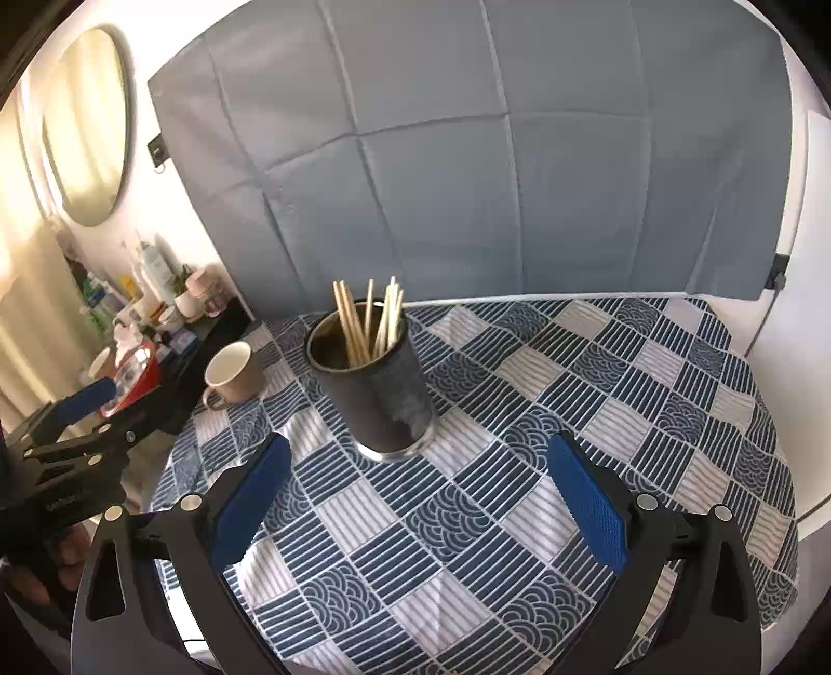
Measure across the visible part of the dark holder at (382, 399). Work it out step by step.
Real span: about 9.6 cm
Opposite edges: (329, 397), (420, 370)
Span in pixels = sqrt((420 - 329)^2 + (397 - 370)^2) = 95 px
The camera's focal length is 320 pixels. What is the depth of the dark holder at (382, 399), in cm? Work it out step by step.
Distance = focal length * real span / span in pixels = 320 * 9.6 / 95 = 32.3 cm
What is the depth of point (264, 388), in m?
0.513
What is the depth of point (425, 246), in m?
0.495
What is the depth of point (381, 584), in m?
0.265
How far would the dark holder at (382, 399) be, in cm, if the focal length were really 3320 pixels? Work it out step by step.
Distance = focal length * real span / span in pixels = 3320 * 9.6 / 95 = 335.5 cm
